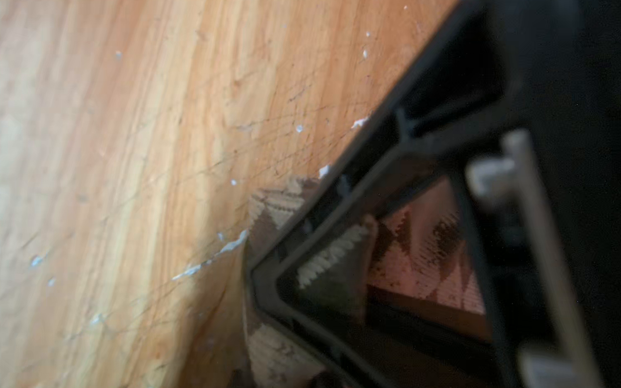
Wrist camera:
### Which sits in front relative to the camera, pixel (46, 197) or pixel (344, 140)? Use a full sentence.
Depth-wise, of pixel (46, 197) and pixel (344, 140), the nearer is pixel (46, 197).

### I'd like the distance from the camera to pixel (98, 350). Answer in m. Use a full sentence.
The distance from the camera to pixel (98, 350) is 0.073 m.

### Is the separation between pixel (125, 146) and the camera under 0.13 m? Reply YES or NO.
YES

### What distance separates pixel (197, 2) from the camera? Answer in m. Use a full sentence.
The range from the camera to pixel (197, 2) is 0.096 m.

### Where along the depth axis is pixel (104, 14), counting from the camera? Answer in m. Use a full sentence.
Measured from the camera, pixel (104, 14) is 0.080 m away.

### distance from pixel (98, 350) to pixel (214, 332)? Answer in m. Use a full sentence.
The 3D distance between pixel (98, 350) and pixel (214, 332) comes to 0.033 m.

### What depth does the camera see pixel (214, 332) at? Answer in m. Use a full sentence.
From the viewpoint of this photo, pixel (214, 332) is 0.091 m away.

### In three-dimensional space, how far apart are pixel (104, 14) and pixel (46, 197)? Answer in m. Use a full sentence.
The distance separating pixel (104, 14) and pixel (46, 197) is roughly 0.053 m.

